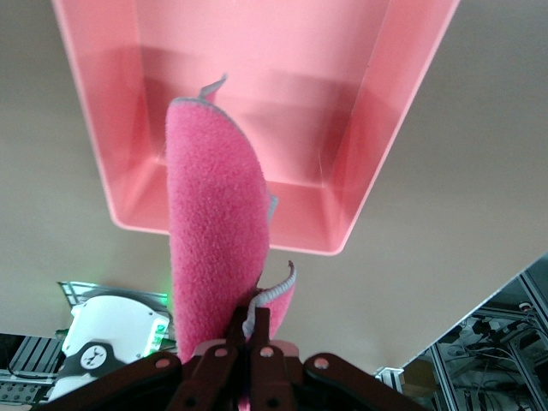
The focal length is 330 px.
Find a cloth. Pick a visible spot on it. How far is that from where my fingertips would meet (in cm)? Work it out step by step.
Where the fingertips would meet: at (254, 327), depth ≈ 16.4 cm
Cloth: at (214, 248), depth ≈ 15.4 cm
Forward = object depth - fingertip depth = 15.4 - 16.4 = -1.0 cm
Right of the fingertips ≈ -1.8 cm
Down from the fingertips ≈ -4.0 cm
Total distance = √(forward² + right² + down²) = √((-1.0)² + (-1.8)² + (-4.0)²) = 4.5 cm
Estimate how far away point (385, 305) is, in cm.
62.1
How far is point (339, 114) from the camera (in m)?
0.355
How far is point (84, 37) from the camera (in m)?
0.231
